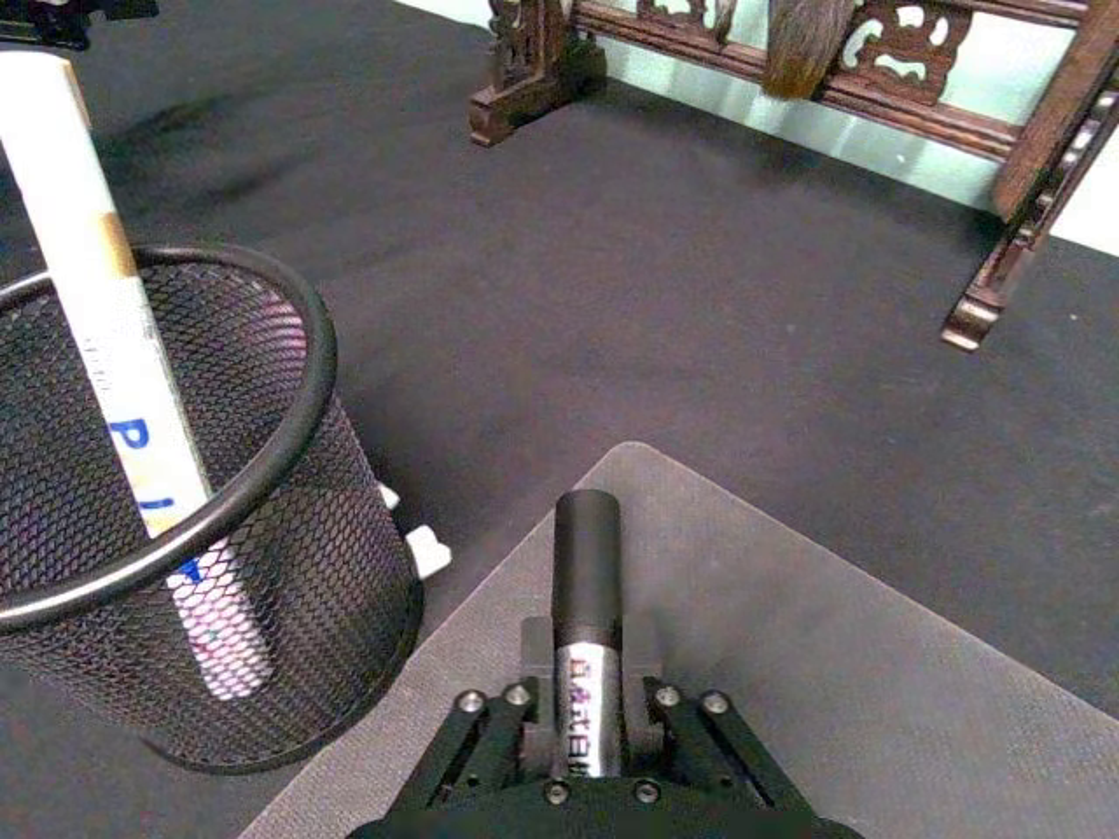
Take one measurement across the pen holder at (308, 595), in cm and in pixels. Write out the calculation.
Real size ≈ 12.4 cm
Edge pixels: (211, 250), (211, 769)
Size in the image = 769 − 250 = 519 px
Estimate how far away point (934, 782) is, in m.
0.16
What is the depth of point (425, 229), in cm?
31.7
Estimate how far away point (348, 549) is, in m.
0.15
